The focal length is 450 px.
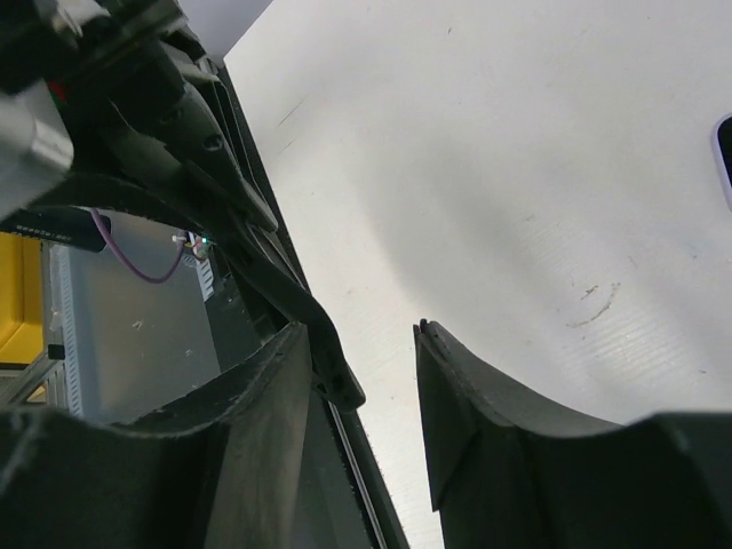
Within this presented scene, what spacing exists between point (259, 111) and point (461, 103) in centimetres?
30.6

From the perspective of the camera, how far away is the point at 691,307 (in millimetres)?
297

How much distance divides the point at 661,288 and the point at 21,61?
35.6 centimetres

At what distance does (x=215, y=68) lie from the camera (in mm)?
691

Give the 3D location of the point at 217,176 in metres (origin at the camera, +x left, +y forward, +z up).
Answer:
(0.064, 0.190, 0.043)

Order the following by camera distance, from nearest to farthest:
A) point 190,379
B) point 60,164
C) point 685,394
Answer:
point 60,164 → point 685,394 → point 190,379

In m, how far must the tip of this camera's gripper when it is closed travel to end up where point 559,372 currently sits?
0.24

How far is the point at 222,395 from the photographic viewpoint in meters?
0.08

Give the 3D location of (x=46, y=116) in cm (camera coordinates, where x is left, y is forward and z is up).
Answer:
(7.1, 9.7, 3.6)

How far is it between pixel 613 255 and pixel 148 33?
323mm

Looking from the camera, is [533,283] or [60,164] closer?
[60,164]

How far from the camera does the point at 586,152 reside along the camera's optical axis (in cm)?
35.6

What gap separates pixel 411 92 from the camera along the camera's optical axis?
1.535ft

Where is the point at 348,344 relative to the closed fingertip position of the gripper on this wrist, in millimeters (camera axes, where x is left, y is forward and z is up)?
(18, 298, -50)

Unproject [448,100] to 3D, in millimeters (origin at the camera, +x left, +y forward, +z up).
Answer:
(-80, 439, 176)

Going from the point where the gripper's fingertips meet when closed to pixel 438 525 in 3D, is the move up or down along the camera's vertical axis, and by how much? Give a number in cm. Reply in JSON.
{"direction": "down", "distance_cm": 18.5}

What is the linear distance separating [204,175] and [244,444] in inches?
5.72

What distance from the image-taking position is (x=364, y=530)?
1.302 ft

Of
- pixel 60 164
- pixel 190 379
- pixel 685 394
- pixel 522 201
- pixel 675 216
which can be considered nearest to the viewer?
pixel 60 164

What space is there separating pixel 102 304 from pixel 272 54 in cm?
49.5

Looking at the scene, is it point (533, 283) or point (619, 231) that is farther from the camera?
point (533, 283)

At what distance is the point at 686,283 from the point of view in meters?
0.30

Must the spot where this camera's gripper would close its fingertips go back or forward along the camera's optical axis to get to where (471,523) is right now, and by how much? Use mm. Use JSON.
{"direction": "back", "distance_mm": 74}

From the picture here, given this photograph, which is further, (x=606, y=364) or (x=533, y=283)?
(x=533, y=283)

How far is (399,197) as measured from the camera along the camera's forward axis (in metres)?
0.45

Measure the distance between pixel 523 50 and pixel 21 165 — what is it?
42.1 cm

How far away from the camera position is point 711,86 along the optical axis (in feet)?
1.03
